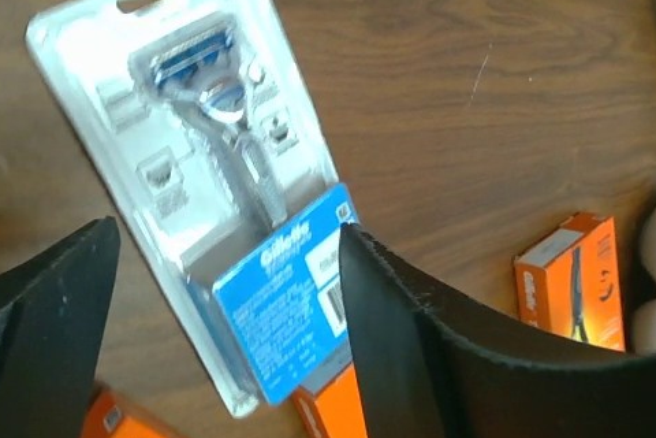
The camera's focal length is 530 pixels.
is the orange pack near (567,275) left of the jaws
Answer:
nope
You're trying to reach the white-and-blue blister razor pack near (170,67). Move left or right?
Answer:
left
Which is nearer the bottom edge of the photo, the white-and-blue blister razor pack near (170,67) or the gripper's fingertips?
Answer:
the gripper's fingertips
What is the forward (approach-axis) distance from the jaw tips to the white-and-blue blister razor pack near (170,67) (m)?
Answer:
around 0.085 m
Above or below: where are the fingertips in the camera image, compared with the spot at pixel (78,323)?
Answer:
above
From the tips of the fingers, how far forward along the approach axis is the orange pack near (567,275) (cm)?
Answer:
around 9.6 cm
